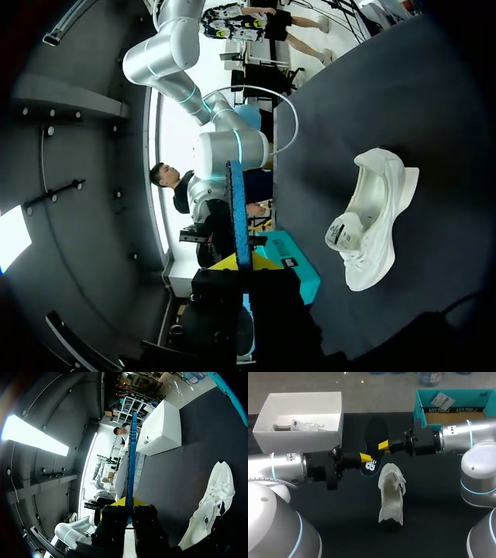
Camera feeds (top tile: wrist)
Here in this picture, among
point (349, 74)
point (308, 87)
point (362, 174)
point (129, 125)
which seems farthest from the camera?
point (129, 125)

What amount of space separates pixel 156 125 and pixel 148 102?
543 mm

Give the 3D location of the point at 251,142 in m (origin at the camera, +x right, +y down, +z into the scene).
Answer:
(0.011, -0.107, 0.362)

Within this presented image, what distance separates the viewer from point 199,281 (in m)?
0.07

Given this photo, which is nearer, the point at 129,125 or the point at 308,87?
the point at 308,87

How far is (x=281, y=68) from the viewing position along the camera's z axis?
7.518ft

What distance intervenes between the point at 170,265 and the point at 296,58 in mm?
4871

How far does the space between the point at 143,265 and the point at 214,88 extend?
4.17 m

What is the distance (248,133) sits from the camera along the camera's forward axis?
1.221ft

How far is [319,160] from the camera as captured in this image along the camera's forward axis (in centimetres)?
49.1

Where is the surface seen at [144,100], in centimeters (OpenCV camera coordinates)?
(-192.6, -169.0, 230.5)

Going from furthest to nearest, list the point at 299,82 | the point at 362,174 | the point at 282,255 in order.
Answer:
the point at 299,82 > the point at 282,255 > the point at 362,174

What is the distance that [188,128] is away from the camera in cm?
286.3

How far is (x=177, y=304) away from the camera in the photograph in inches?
119.77

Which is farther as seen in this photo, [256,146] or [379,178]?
[256,146]

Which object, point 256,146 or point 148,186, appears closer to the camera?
point 256,146

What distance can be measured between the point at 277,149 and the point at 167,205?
120.17 inches

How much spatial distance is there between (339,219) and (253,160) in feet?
0.75

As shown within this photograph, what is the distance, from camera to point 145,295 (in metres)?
2.56

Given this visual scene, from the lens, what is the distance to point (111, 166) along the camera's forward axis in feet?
7.40

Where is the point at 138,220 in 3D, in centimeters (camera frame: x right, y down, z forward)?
(-221.6, 62.5, 278.4)

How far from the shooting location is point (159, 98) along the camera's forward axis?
261.0 cm

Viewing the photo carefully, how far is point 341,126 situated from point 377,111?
0.439 ft
